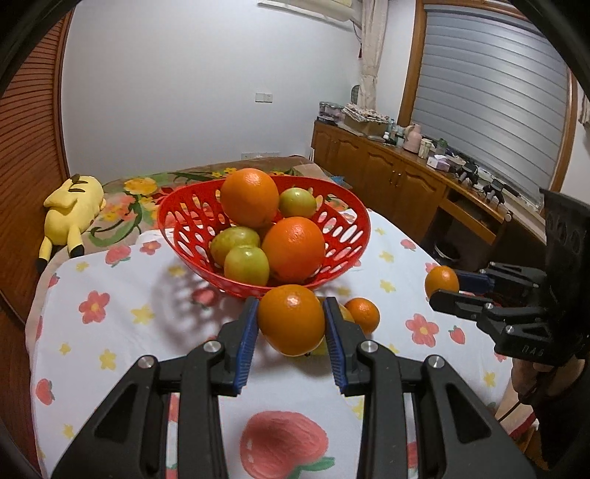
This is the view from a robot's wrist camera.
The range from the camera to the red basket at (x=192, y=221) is 10.8 inches.
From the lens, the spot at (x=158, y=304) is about 9.1 inches away.
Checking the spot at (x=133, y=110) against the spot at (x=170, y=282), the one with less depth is the spot at (x=170, y=282).
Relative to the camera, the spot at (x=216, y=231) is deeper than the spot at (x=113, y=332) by 5.1 inches.
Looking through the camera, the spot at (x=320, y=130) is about 80.7 inches away.
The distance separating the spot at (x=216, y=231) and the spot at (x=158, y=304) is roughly 5.2 inches.
